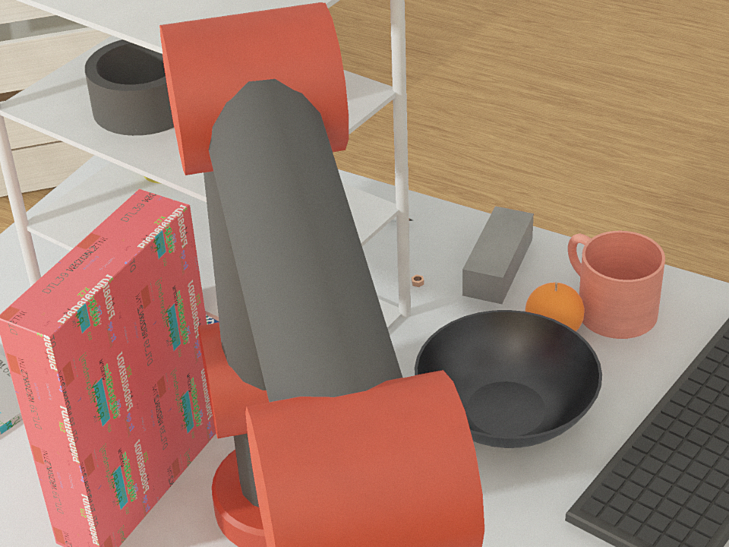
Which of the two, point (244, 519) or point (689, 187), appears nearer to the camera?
point (244, 519)

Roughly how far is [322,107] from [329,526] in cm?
29.3

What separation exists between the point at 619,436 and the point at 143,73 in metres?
0.577

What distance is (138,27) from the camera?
116.6 centimetres

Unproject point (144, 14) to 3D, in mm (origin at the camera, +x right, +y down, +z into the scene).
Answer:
(-185, -218, 1184)

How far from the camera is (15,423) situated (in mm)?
1407

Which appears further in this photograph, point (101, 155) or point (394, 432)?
point (101, 155)

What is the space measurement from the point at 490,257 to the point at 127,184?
396 mm

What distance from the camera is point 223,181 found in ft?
2.755

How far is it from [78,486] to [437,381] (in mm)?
572

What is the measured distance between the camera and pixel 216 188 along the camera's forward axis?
3.124 feet

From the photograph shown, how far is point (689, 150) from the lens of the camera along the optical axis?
9.333ft

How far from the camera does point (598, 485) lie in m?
1.300

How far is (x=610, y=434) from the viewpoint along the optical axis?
1.368m

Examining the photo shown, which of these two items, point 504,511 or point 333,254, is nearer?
point 333,254

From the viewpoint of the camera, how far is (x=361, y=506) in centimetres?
68.6

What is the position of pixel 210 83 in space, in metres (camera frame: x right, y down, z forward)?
(-0.093, -0.115, 0.855)

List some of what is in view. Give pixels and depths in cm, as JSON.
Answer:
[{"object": "block", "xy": [497, 254], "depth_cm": 153.0}]
